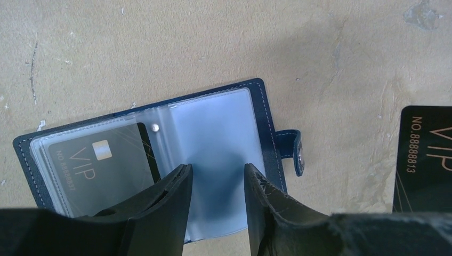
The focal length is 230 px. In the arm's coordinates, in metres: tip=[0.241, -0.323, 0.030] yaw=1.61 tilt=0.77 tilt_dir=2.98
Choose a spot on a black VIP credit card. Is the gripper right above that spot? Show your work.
Black VIP credit card: pixel (104, 161)
Where the gripper would land: (216, 167)
Gap right in the image ≈ -0.068 m
Gap up in the image ≈ 0.007 m
Image right, in the arm's axes = (cos(yaw), sin(yaw)) = (cos(1.61), sin(1.61)) = (-0.039, 0.999)
Image up, in the arm's axes = (-sin(yaw), cos(yaw)) = (-0.999, -0.039)
Move = gap right * image right + gap up * image up = -0.068 * (-0.039, 0.999) + 0.007 * (-0.999, -0.039) = (-0.004, -0.068) m
Goal = tip + move = (0.241, -0.323) + (-0.004, -0.068) = (0.237, -0.391) m
Length of the move = sqrt((-0.004)^2 + (-0.068)^2) = 0.068 m
Lined up (within 0.02 m)? 0.068 >= 0.02, so no
